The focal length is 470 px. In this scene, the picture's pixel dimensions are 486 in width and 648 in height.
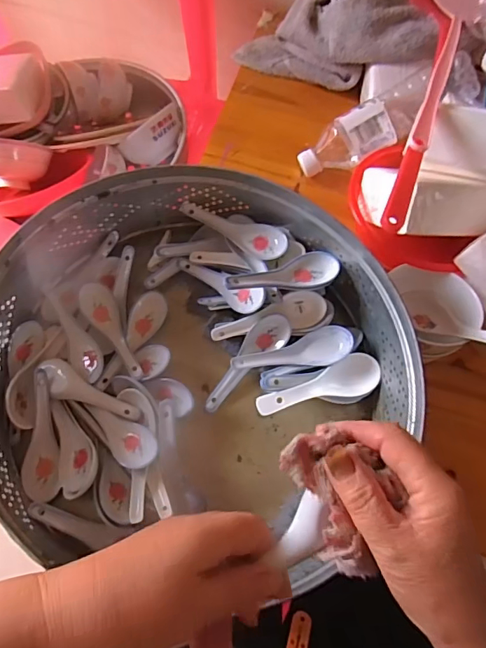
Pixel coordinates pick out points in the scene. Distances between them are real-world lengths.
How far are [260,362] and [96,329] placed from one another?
0.183 m

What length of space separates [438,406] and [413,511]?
0.308 meters

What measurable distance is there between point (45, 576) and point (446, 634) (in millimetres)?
217

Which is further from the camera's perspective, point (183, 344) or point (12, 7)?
point (12, 7)

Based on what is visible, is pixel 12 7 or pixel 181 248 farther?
pixel 12 7

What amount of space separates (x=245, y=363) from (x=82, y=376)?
0.171 m

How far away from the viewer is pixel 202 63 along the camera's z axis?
779 mm

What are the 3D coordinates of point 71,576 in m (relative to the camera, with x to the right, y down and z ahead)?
(-0.088, 0.129, 0.237)

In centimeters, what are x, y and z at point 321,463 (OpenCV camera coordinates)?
(4.7, 8.6, 29.6)

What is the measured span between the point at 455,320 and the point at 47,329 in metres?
0.432

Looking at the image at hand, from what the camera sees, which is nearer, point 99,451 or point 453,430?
point 99,451

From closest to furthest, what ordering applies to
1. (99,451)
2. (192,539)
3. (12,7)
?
(192,539) → (99,451) → (12,7)

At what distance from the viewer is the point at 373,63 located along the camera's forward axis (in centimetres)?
60.6

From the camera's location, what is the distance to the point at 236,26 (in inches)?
32.45

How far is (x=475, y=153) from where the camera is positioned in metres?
0.490

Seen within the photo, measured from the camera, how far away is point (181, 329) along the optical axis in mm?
542

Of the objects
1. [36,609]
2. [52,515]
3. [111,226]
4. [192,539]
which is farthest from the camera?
[111,226]

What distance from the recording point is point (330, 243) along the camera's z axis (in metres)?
0.492

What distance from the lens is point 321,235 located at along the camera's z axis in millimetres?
492

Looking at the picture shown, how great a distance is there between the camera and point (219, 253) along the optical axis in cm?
52.6

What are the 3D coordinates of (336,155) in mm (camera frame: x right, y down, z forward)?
(117, -215, 604)

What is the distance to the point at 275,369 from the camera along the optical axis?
497 mm

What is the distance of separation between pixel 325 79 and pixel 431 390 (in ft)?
1.415
